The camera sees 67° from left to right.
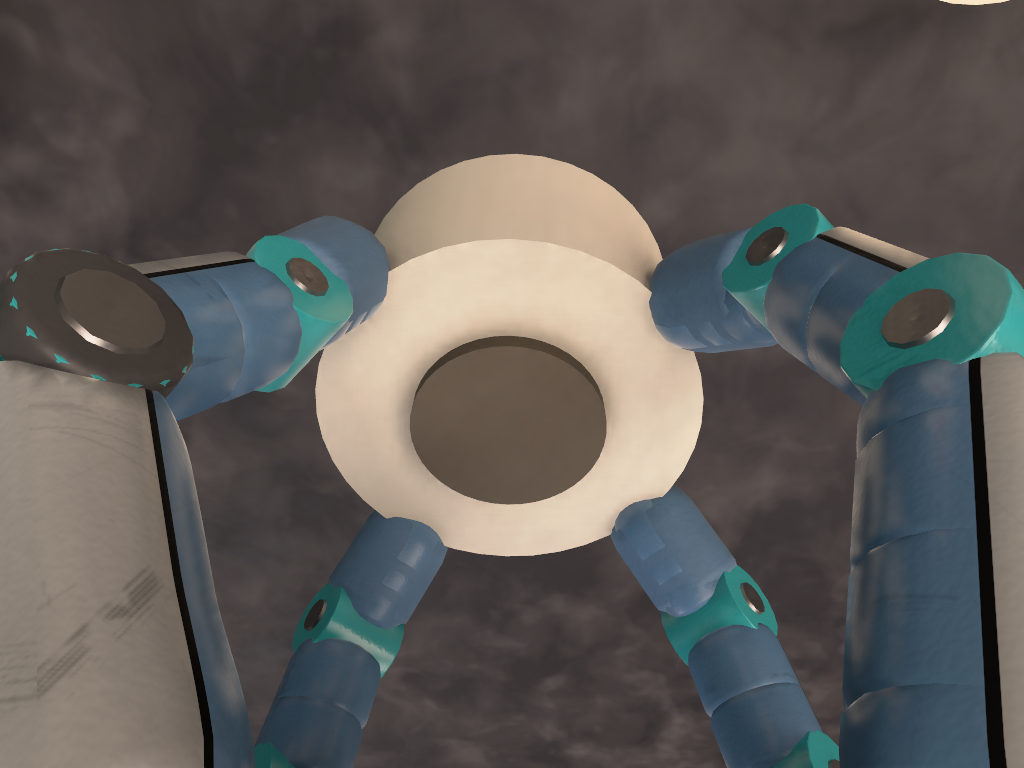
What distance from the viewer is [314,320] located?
0.282ft

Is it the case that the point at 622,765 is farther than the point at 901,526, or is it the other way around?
the point at 622,765

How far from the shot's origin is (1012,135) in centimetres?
30.3

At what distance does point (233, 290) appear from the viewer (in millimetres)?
78

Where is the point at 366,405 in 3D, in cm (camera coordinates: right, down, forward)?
(-2.3, 0.3, 11.9)

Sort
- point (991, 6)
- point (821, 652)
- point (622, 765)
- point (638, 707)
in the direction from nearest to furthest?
point (991, 6) → point (821, 652) → point (638, 707) → point (622, 765)

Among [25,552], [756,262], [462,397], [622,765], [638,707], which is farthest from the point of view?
[622,765]

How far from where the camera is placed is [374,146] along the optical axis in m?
0.310

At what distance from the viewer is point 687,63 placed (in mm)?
290

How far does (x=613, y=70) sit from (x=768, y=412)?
18.2 cm

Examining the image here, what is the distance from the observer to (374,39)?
28.8cm

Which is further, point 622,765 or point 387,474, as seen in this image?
point 622,765

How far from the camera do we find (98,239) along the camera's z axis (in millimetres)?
334

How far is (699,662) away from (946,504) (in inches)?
3.01

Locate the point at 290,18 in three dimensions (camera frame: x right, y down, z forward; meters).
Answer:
(-0.082, -0.135, 0.284)

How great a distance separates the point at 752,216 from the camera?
12.73 inches

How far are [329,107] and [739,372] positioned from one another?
21.7 centimetres

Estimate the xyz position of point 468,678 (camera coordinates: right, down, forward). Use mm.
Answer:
(-28, 192, 501)

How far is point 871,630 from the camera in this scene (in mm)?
51

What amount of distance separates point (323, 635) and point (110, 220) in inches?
10.75

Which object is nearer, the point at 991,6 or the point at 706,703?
the point at 706,703

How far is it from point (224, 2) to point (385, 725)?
1.481 feet

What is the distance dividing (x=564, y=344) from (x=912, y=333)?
0.181 feet
